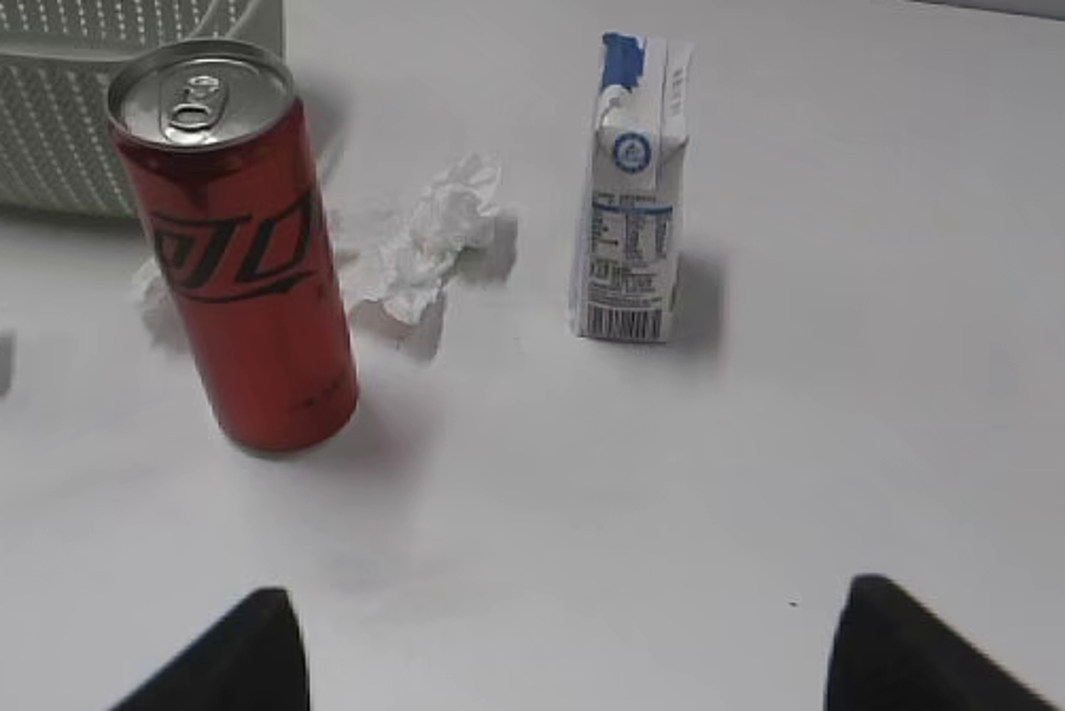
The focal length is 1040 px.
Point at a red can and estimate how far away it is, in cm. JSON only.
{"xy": [206, 113], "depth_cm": 29.7}
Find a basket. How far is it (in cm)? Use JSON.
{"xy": [9, 60], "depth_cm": 39.3}
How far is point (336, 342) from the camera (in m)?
0.374
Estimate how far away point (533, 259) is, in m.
0.471
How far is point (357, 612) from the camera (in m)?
0.353
